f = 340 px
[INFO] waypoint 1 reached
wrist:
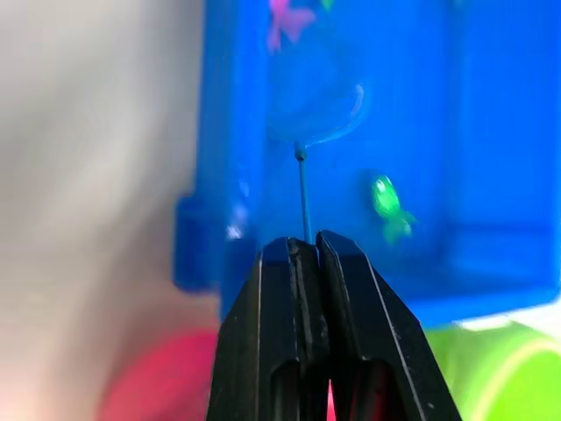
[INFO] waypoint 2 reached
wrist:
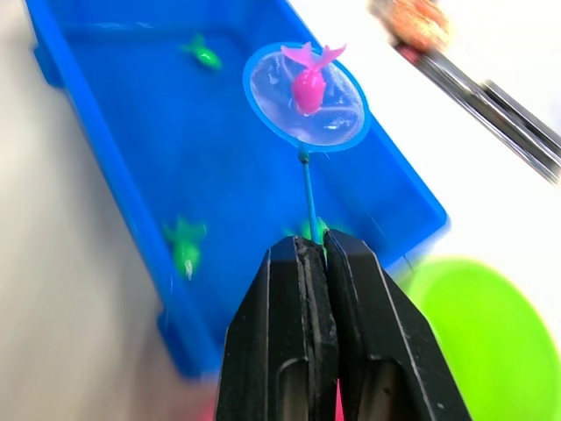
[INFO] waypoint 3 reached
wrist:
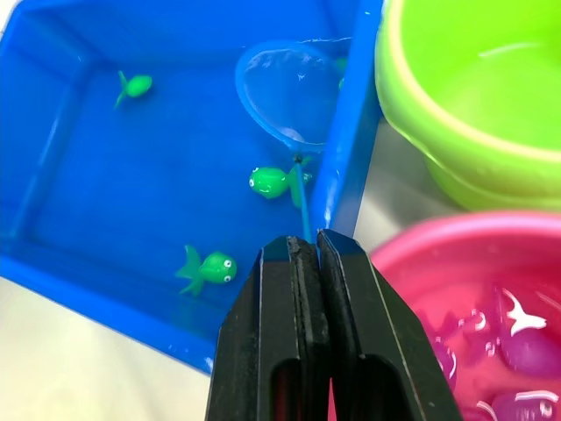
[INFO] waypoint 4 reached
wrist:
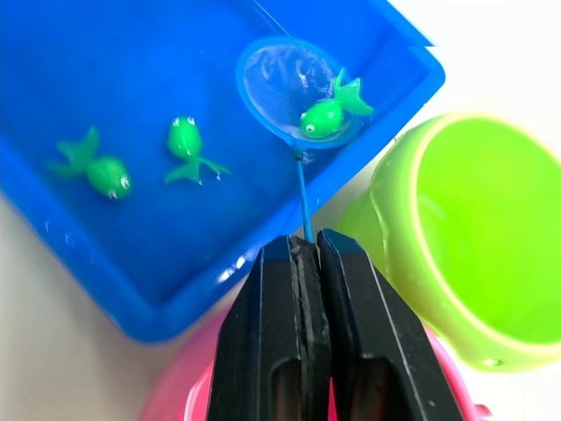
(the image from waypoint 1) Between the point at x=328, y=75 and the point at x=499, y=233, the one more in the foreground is the point at x=328, y=75.
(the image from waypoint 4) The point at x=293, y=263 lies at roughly seven centimetres from the camera.
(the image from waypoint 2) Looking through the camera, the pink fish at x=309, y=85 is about eighteen centimetres away.
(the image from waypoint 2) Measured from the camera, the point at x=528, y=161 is fifty-two centimetres away.
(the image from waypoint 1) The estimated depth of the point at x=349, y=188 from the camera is nineteen centimetres.
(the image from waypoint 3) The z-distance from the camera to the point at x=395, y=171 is nineteen centimetres.
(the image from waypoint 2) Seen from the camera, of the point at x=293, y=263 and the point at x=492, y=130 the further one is the point at x=492, y=130.
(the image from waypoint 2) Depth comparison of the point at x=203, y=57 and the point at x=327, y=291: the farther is the point at x=203, y=57.
